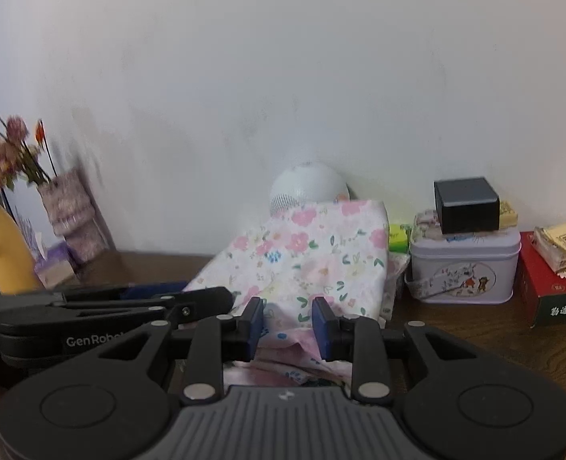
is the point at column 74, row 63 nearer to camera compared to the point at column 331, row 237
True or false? false
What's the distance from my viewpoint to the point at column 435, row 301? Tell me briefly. The point at column 435, row 301 lies at roughly 23.6 cm from the camera.
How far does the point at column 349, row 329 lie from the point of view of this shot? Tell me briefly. The camera sees the point at column 349, row 329 at a depth of 9.7 cm.
